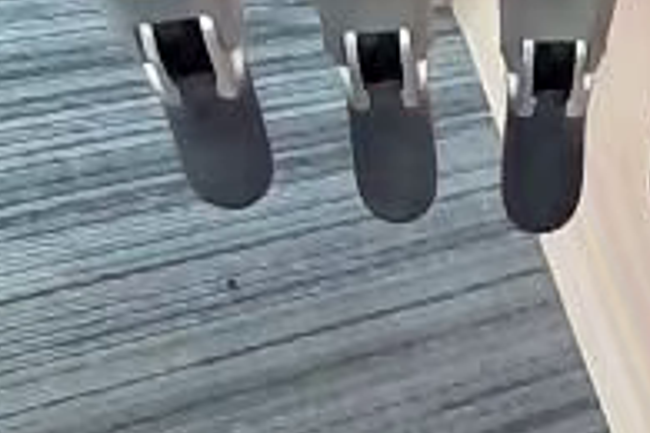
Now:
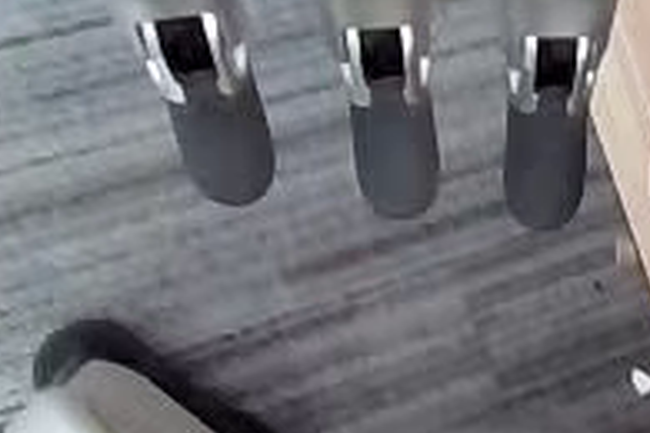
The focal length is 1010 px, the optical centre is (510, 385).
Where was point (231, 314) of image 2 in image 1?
out of view
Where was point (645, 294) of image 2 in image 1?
out of view
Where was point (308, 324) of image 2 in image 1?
out of view
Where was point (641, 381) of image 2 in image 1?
out of view
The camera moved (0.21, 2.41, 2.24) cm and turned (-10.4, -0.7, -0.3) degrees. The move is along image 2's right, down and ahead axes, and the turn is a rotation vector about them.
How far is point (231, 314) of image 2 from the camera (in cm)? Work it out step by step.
Match in image 1: out of view, so can't triangulate
Depth ≈ 56.0 cm
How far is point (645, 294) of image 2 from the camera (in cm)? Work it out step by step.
Match in image 1: out of view, so can't triangulate
Depth ≈ 64.2 cm
